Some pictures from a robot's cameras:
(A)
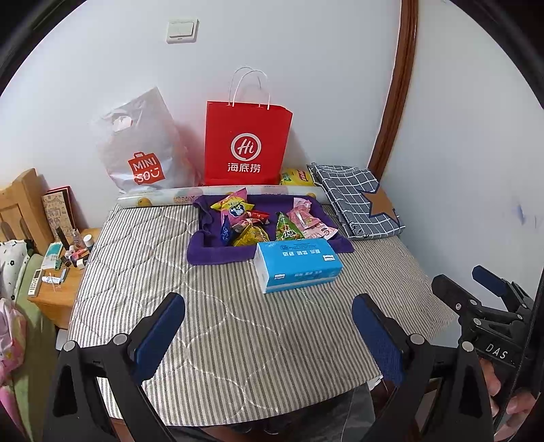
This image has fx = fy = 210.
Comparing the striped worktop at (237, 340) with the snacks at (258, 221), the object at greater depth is the snacks.
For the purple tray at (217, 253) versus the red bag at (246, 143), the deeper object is the red bag.
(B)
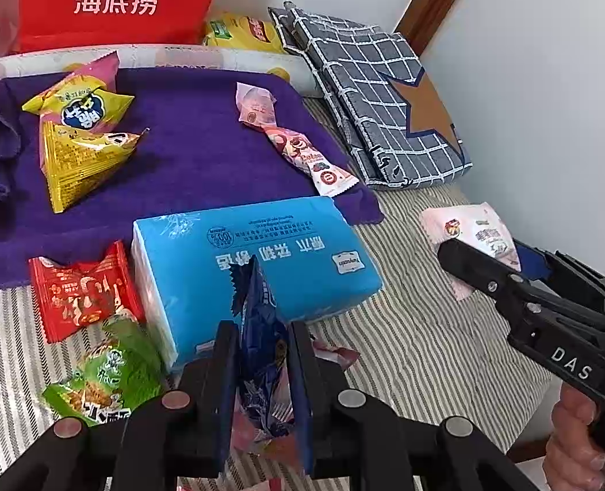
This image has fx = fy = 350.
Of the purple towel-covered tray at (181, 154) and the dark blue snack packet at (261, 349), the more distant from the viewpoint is the purple towel-covered tray.
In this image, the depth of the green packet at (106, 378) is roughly 14cm.
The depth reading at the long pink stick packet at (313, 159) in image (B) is 32cm.
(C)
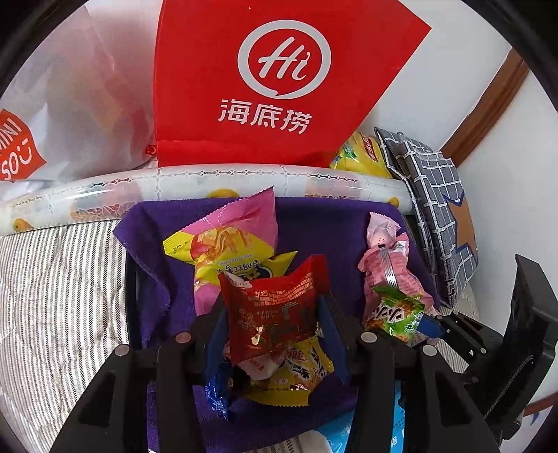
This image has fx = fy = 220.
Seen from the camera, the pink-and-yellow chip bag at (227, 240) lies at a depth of 15cm.
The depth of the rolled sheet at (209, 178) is 18cm.
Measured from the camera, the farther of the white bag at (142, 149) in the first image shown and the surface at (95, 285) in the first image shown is the white bag at (142, 149) in the first image shown.
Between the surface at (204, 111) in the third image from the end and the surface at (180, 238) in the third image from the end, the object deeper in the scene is the surface at (204, 111) in the third image from the end.
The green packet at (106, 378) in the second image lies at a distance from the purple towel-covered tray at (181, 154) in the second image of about 22cm.
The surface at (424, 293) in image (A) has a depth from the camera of 43cm.
